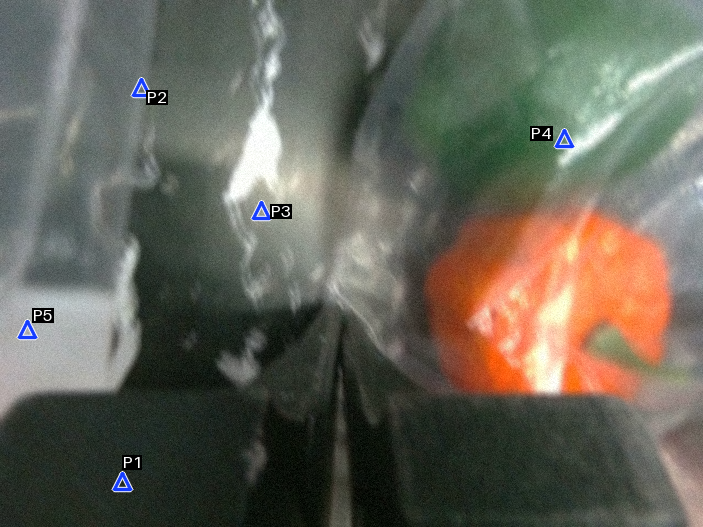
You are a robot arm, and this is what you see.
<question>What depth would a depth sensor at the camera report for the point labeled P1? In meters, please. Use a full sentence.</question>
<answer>In camera coordinates, the point labeled P1 has a depth of 0.029 m.</answer>
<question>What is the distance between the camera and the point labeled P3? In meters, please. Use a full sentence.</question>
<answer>In camera coordinates, the point labeled P3 has a depth of 0.137 m.</answer>
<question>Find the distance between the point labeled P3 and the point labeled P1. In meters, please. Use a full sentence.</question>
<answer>Measured in 3D, the distance from the point labeled P3 to the point labeled P1 is 0.113 m.</answer>
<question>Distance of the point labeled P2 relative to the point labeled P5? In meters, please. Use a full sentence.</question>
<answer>The vector from the point labeled P5 to the point labeled P2 has a length of 0.076 m.</answer>
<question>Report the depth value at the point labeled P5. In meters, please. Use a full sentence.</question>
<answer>From the viewpoint of this photo, the point labeled P5 is 0.121 m away.</answer>
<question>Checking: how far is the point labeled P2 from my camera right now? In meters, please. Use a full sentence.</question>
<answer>The distance between the camera and the point labeled P2 comes out to 0.122 m.</answer>
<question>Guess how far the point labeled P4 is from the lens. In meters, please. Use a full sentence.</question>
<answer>From the viewpoint of this photo, the point labeled P4 is 0.116 m away.</answer>
